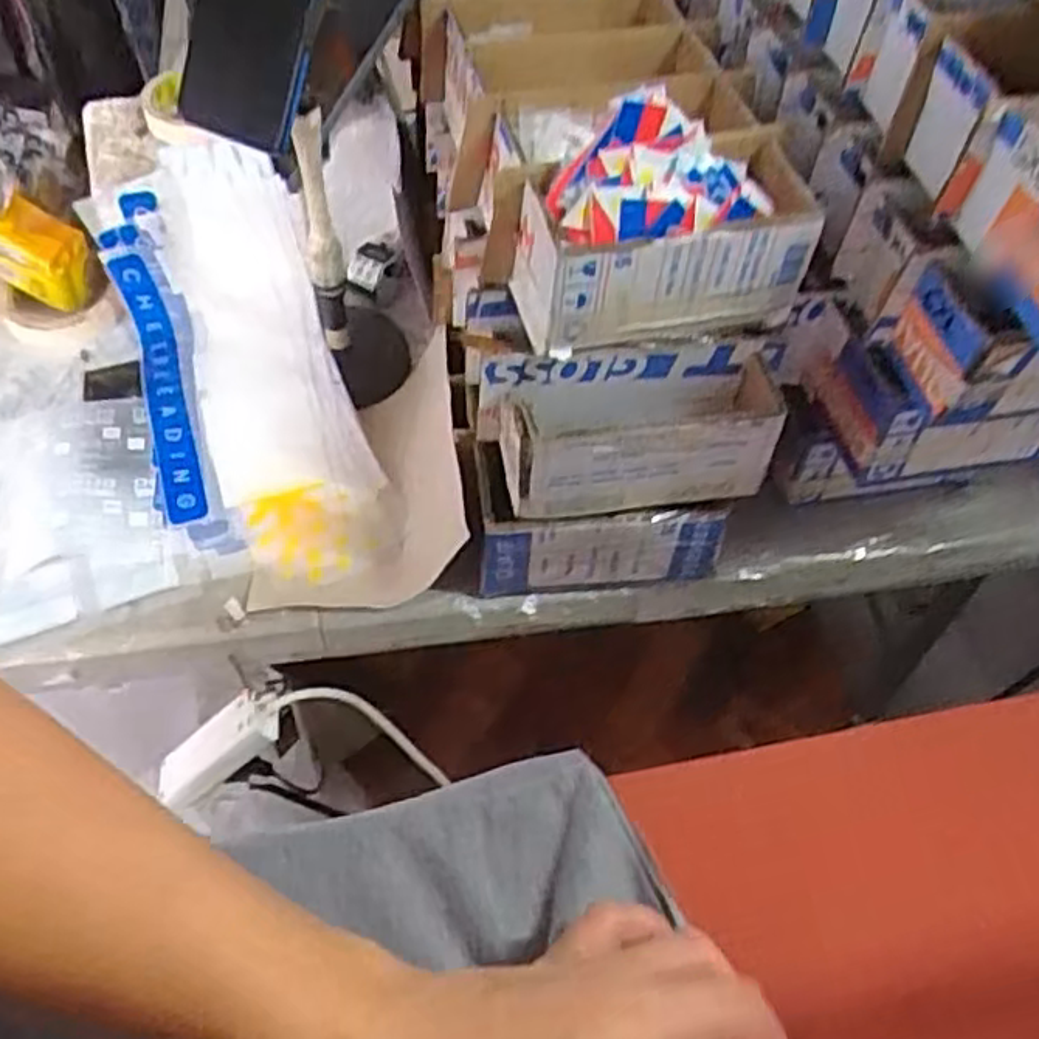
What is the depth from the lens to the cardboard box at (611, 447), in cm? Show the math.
Opposite edges: (476, 437), (783, 398)
True size across the view ≈ 18.4 cm
Size in the image = √((783 - 476)² + (437 - 398)²) = 309 px
Focal length ≈ 950 px
Distance = focal length · true size / size in the image = 950 · 18.4 / 309 = 56.6 cm
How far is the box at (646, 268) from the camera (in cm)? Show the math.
Opposite edges: (511, 268), (822, 216)
True size across the view ≈ 17.6 cm
Size in the image = √((822 - 511)² + (268 - 216)²) = 315 px
Distance = focal length · true size / size in the image = 950 · 17.6 / 315 = 53.1 cm
